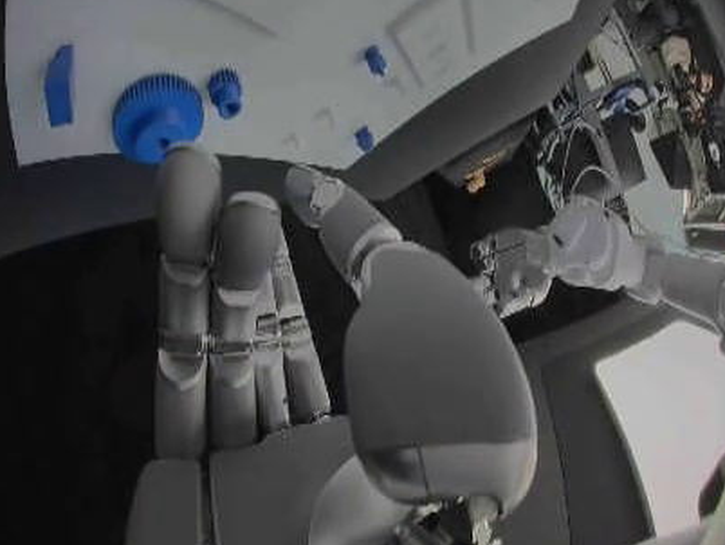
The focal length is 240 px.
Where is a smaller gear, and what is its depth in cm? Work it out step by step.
Pixel: (224, 91)
Edge pixels: (225, 69), (225, 118)
Size in pixels = 118 − 69 = 49 px
True size ≈ 2.7 cm
Distance from the camera = focal length × true size / size in pixels = 240 × 2.7 / 49 = 13.2 cm
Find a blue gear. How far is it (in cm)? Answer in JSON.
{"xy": [152, 118], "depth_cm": 10.6}
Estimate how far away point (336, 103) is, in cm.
21.1
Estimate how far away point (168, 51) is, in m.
0.092
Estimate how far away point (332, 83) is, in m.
0.184
